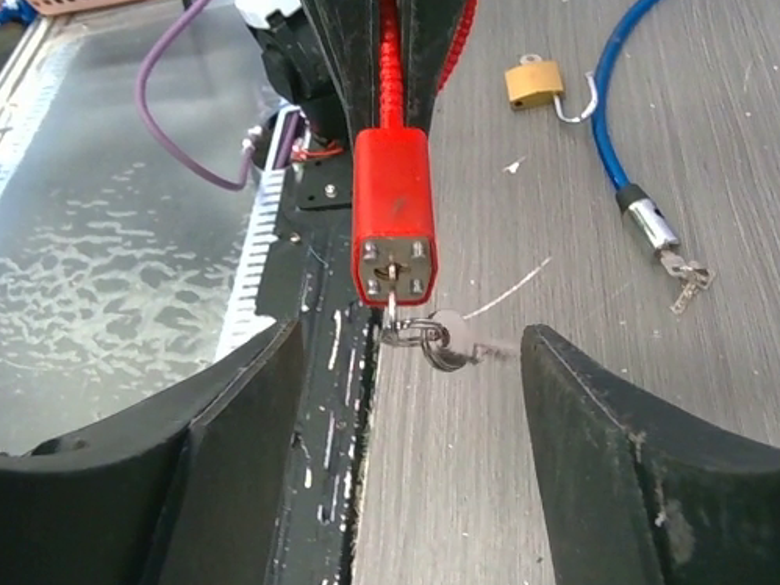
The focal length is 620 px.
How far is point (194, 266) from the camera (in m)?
0.551
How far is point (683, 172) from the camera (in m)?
0.471
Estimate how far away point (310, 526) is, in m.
0.403
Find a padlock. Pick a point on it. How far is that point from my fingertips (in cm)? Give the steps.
Where the fingertips would meet: at (410, 335), depth: about 14.9 cm
Padlock: at (533, 83), depth: about 53.8 cm
Forward = object depth - fingertip depth = 53.8 - 14.9 = 38.9 cm
Right of the fingertips: about 10.2 cm
Down from the fingertips: about -17.4 cm
Distance = sqrt(forward^2 + right^2 + down^2) = sqrt(38.9^2 + 10.2^2 + (-17.4)^2) = 43.8 cm
